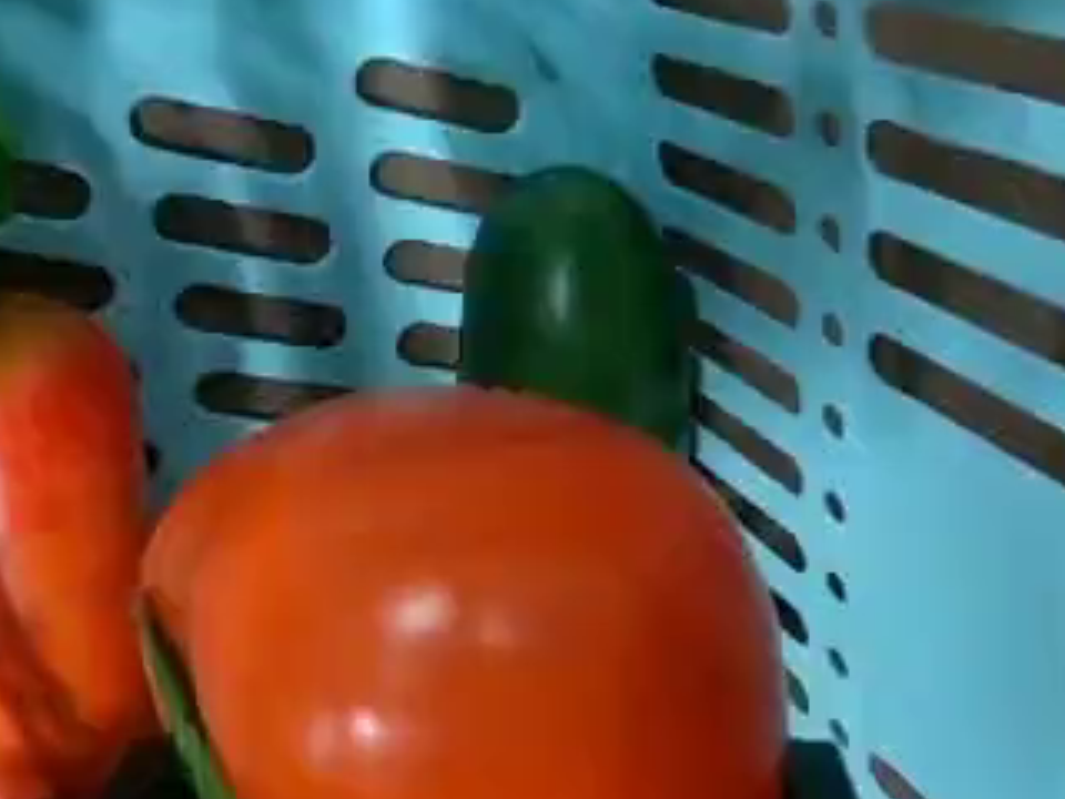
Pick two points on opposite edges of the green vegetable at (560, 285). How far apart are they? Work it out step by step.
Real size ≈ 4.3 cm
Opposite edges: (471, 256), (689, 328)
Size in the image = sqrt((689 - 471)^2 + (328 - 256)^2) = 230 px
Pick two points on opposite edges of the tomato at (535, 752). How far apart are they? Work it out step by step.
Real size ≈ 5.5 cm
Opposite edges: (214, 752), (780, 752)
Size in the image = 780 - 214 = 566 px
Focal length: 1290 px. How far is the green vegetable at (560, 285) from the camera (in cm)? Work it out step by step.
Distance from the camera = focal length * real size / size in the image = 1290 * 4.3 / 230 = 24.1 cm
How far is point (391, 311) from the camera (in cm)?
25.9
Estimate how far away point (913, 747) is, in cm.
22.0
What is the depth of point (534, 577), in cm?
11.7
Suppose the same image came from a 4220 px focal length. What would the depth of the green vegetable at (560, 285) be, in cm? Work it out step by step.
Distance from the camera = focal length * real size / size in the image = 4220 * 4.3 / 230 = 78.9 cm
